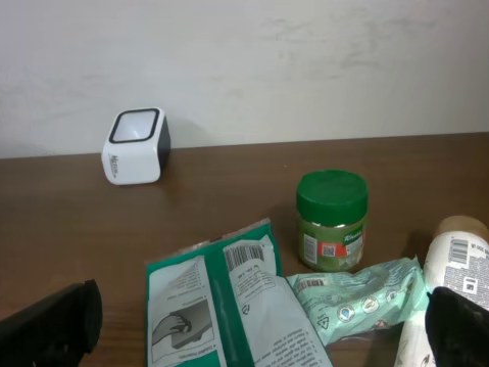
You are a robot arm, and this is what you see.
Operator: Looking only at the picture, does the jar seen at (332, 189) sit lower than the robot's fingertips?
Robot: no
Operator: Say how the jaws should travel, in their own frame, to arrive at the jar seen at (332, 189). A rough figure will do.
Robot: right by 70 mm, then down by 62 mm, then forward by 206 mm
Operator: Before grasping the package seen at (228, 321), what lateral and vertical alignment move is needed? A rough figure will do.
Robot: left by 22 mm, then down by 138 mm
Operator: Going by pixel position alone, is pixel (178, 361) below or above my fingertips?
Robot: below
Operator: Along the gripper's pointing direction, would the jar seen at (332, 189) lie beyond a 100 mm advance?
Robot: yes
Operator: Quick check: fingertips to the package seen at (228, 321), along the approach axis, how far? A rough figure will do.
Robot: 121 mm
